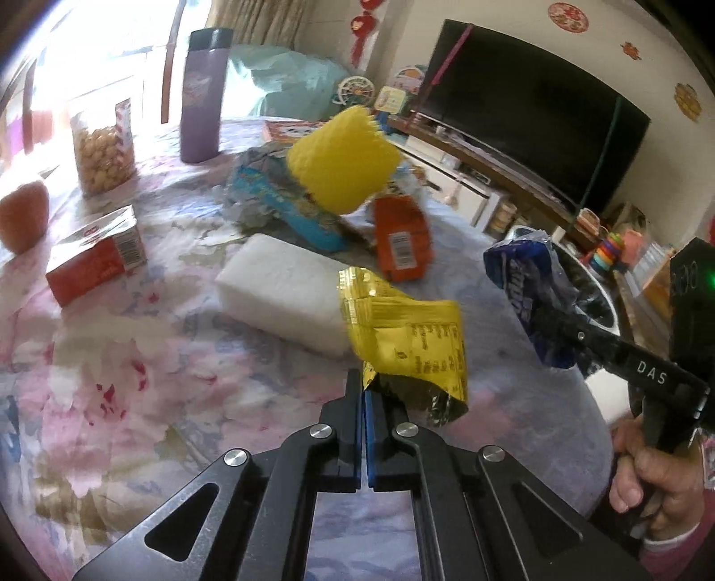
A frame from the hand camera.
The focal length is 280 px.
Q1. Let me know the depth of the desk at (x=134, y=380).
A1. ~0.109m

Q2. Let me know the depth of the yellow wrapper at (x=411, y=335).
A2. ~0.106m

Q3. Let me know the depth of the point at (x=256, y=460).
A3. ~0.068m

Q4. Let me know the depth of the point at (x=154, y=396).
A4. ~0.109m

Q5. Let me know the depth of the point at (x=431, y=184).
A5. ~1.275m

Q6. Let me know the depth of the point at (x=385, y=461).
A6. ~0.068m

